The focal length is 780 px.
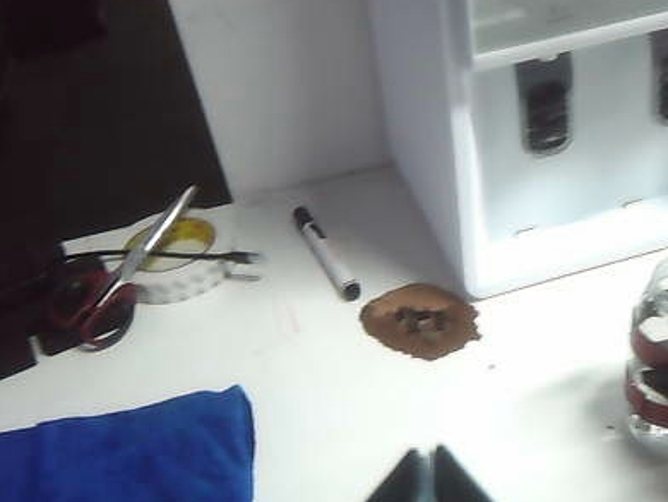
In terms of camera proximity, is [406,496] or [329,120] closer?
[406,496]

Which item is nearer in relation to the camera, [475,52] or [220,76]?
[475,52]

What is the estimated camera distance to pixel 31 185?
2.99 metres

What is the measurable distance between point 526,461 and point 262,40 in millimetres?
469

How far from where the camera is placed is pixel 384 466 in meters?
0.53

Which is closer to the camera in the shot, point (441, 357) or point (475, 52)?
point (475, 52)

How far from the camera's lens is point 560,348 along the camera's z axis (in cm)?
58.3

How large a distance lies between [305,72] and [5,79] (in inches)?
128.53

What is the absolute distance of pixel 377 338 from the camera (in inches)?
24.94

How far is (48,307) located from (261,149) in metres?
0.26

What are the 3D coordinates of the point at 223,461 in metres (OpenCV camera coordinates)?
(-0.075, 0.144, 0.538)

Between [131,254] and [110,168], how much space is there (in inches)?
92.42

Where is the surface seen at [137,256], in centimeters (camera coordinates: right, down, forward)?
(-17.7, 0.5, 73.5)

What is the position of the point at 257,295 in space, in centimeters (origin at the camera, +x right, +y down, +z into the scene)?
(-6.8, 4.0, 71.1)

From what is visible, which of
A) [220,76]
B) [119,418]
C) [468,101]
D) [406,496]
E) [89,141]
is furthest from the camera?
[89,141]

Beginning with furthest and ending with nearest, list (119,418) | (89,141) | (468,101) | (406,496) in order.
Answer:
(89,141), (119,418), (468,101), (406,496)

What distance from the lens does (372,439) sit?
555 millimetres

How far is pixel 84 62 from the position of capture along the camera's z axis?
377.7 centimetres

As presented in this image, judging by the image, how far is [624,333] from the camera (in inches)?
22.98

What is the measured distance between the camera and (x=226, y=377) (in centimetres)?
63.7

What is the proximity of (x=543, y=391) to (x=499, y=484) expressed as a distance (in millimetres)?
86

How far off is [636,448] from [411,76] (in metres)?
0.34

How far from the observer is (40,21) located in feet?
12.80
